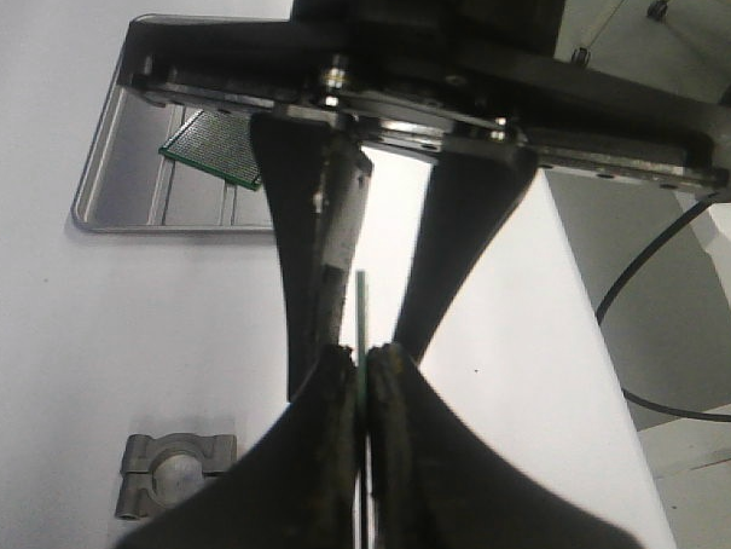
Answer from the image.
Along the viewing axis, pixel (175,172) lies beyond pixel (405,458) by 33.0 cm.
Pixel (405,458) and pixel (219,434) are 25.2 cm apart.
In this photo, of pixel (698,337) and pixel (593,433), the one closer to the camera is pixel (593,433).
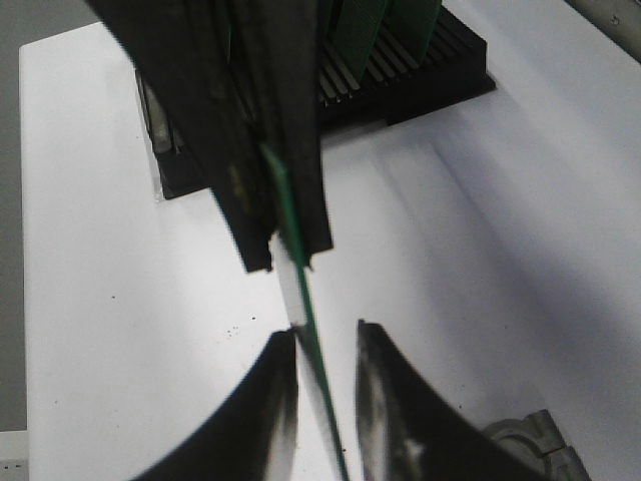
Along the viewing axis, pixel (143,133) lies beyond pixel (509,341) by 12.4 cm.
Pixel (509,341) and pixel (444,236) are 7.6 cm apart.
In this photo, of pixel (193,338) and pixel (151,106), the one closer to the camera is pixel (193,338).
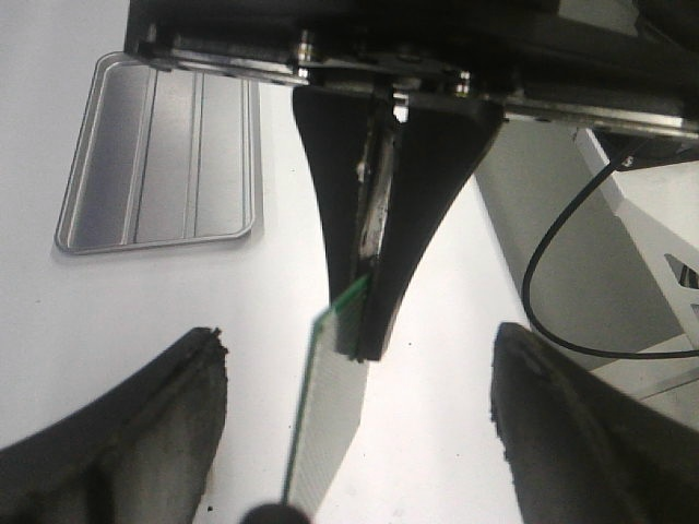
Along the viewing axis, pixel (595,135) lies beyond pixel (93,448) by 38.7 cm.
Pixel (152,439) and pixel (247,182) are 36.8 cm apart.
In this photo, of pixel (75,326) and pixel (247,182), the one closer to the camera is pixel (75,326).
